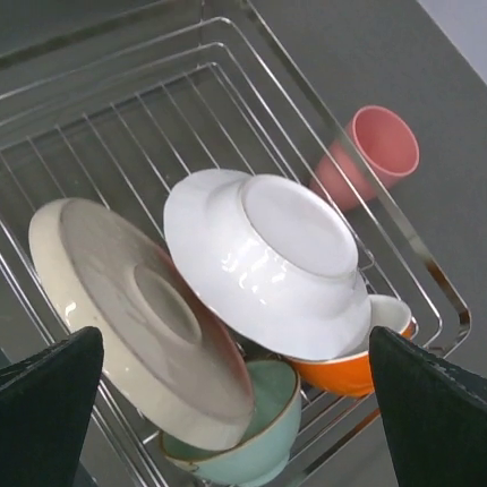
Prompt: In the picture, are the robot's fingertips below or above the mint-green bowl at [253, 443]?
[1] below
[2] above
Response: [2]

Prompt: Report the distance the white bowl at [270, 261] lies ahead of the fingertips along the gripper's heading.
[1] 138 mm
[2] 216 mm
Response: [1]

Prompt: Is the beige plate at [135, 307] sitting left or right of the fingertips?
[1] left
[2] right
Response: [1]

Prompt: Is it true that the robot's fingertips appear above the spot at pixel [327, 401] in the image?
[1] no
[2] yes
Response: [2]

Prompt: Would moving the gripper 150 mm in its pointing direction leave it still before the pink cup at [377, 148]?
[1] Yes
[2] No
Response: [1]

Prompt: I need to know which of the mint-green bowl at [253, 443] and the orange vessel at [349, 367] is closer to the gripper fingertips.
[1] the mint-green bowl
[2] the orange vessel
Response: [1]

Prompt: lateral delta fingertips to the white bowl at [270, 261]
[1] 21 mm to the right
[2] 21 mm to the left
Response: [1]

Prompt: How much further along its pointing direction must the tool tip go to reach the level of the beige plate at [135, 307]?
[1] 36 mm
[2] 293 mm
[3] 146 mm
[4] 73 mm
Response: [4]

